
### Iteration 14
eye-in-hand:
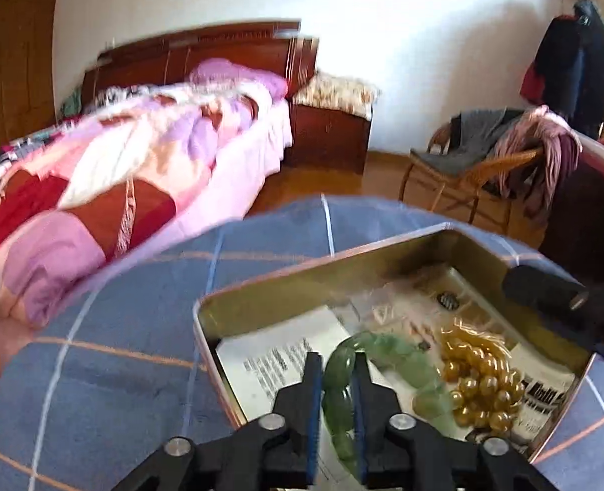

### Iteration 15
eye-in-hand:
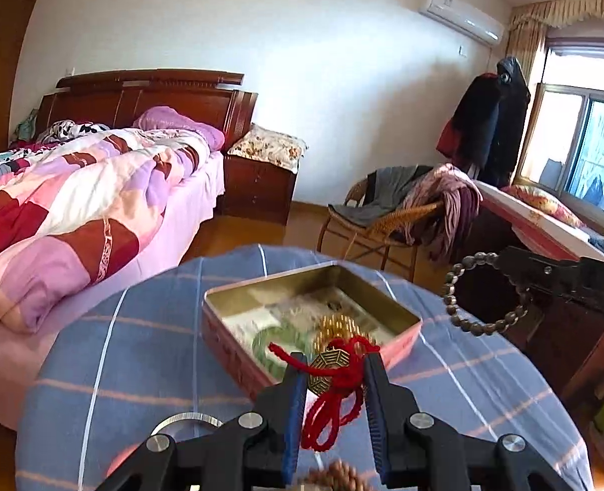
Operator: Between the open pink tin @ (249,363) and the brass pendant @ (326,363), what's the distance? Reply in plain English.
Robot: The distance from the open pink tin @ (249,363) to the brass pendant @ (326,363) is 13.3 cm.
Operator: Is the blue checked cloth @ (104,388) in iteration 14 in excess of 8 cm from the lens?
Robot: yes
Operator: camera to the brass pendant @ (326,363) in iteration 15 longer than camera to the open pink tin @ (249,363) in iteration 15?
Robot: no
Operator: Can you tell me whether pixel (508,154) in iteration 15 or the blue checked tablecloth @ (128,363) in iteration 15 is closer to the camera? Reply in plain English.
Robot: Comparing how far pixel (508,154) in iteration 15 and the blue checked tablecloth @ (128,363) in iteration 15 are from the camera, the nearer is the blue checked tablecloth @ (128,363) in iteration 15.
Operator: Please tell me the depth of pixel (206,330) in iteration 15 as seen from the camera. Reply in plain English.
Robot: The distance from the camera to pixel (206,330) in iteration 15 is 28.3 cm.
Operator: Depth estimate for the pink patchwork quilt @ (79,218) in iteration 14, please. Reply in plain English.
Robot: Relative to the camera, the pink patchwork quilt @ (79,218) in iteration 14 sits at a depth of 39.0 cm.
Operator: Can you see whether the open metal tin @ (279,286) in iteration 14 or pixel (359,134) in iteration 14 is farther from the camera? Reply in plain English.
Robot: Between the open metal tin @ (279,286) in iteration 14 and pixel (359,134) in iteration 14, the more distant from the lens is pixel (359,134) in iteration 14.
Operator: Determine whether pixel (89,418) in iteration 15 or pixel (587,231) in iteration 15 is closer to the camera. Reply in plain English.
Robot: Between pixel (587,231) in iteration 15 and pixel (89,418) in iteration 15, the nearer to the camera turns out to be pixel (89,418) in iteration 15.
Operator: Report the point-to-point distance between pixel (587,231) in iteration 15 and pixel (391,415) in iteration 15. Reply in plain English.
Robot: The distance from pixel (587,231) in iteration 15 to pixel (391,415) in iteration 15 is 175.2 cm.
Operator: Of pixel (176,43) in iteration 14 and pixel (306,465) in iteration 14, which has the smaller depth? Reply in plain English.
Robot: Comparing pixel (176,43) in iteration 14 with pixel (306,465) in iteration 14, the nearer to the camera is pixel (306,465) in iteration 14.
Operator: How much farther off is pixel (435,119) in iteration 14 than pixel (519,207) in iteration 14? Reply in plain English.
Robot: Compared with pixel (519,207) in iteration 14, pixel (435,119) in iteration 14 is farther from the lens by 110.2 cm.
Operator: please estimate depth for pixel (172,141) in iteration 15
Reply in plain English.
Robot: Pixel (172,141) in iteration 15 sits 151.5 cm from the camera.
